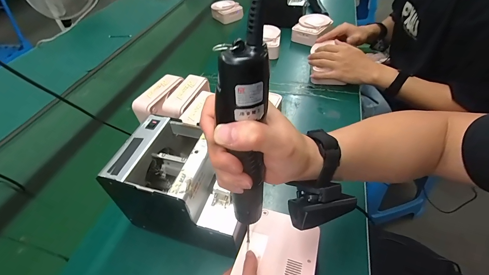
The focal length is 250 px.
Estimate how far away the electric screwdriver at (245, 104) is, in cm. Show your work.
Opposite edges: (241, 39), (245, 226)
Actual span across the line of sight ≈ 17.3 cm
Span in pixels = √((245 − 241)² + (226 − 39)²) = 187 px
Depth = focal length × actual span / span in pixels = 250 × 17.3 / 187 = 23.1 cm
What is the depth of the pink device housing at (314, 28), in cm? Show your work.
Opposite edges: (294, 42), (325, 15)
Actual span across the line of sight ≈ 14.2 cm
Span in pixels = √((325 − 294)² + (42 − 15)²) = 41 px
Depth = focal length × actual span / span in pixels = 250 × 14.2 / 41 = 86.6 cm
